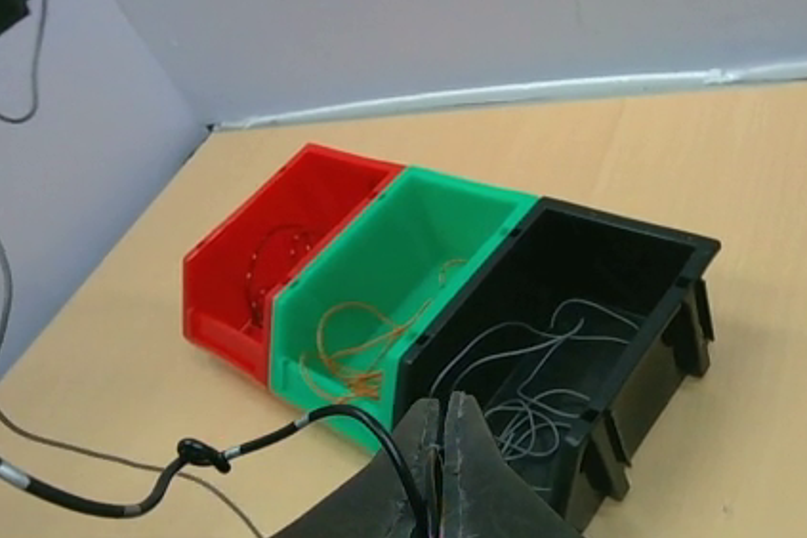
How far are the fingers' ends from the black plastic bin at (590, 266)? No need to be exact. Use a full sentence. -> The black plastic bin at (590, 266) is located 13 inches from the end effector's fingertips.
